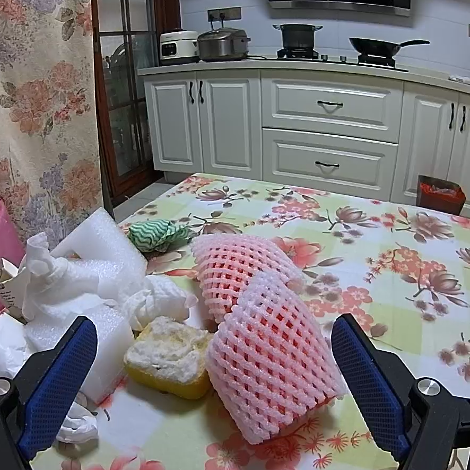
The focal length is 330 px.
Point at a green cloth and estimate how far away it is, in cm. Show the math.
Pixel: (152, 236)
Edges: (158, 219), (159, 252)
Apparent size = sqrt((159 - 158)^2 + (252 - 219)^2) = 33 px
True size: about 4.0 cm
Depth = focal length * true size / apparent size = 330 * 4.0 / 33 = 40.0 cm
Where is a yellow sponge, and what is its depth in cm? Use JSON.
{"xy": [166, 356], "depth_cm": 22.4}
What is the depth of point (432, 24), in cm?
135.4
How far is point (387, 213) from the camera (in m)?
0.441
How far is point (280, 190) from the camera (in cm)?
53.3
